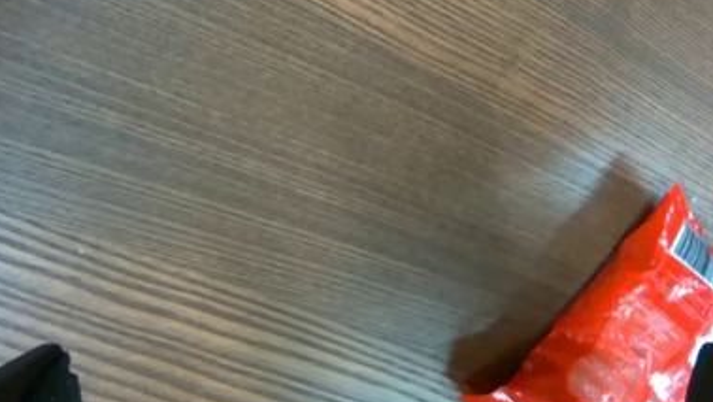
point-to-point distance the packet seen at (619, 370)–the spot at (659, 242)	2.5 inches
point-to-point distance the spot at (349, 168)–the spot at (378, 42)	2.1 inches
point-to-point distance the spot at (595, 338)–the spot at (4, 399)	10.4 inches
